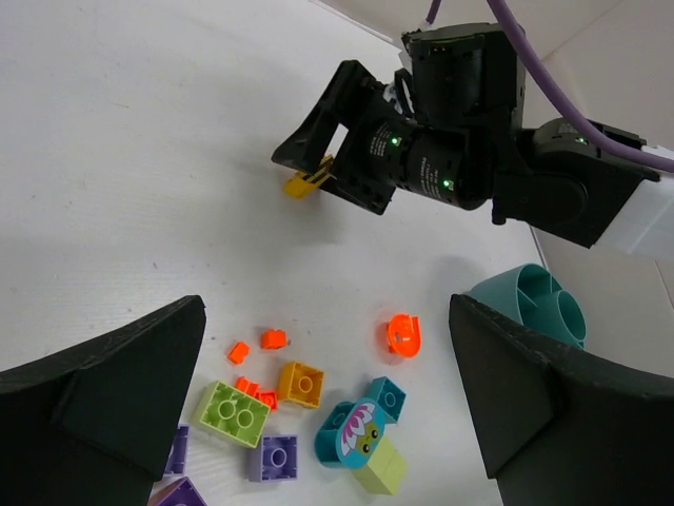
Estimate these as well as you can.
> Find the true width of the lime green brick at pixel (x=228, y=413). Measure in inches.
about 1.3in
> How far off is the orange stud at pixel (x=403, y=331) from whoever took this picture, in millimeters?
about 444mm
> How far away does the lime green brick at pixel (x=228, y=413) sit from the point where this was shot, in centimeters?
about 30.0cm
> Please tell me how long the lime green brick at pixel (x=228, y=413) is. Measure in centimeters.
about 5.1cm
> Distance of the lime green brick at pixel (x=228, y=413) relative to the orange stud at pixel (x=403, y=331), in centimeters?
about 21.1cm
